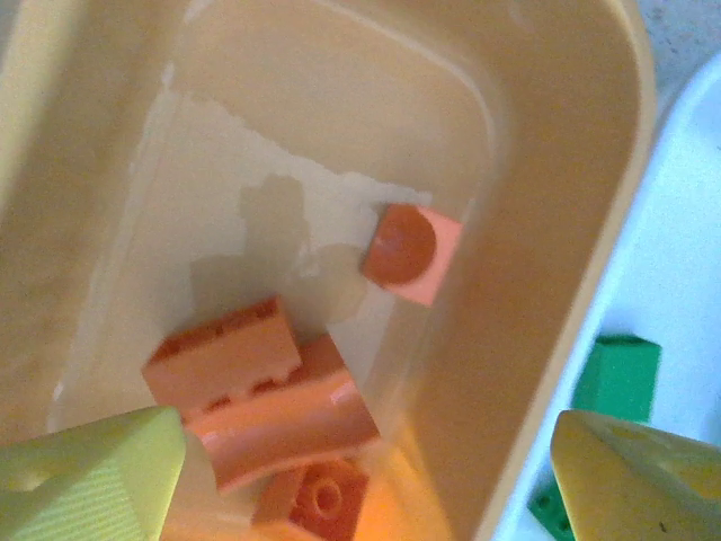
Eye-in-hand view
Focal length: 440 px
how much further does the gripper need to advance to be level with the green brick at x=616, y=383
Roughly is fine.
0.09 metres

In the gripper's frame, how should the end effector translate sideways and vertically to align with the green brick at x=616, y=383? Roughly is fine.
0.11 metres right / 0.06 metres down

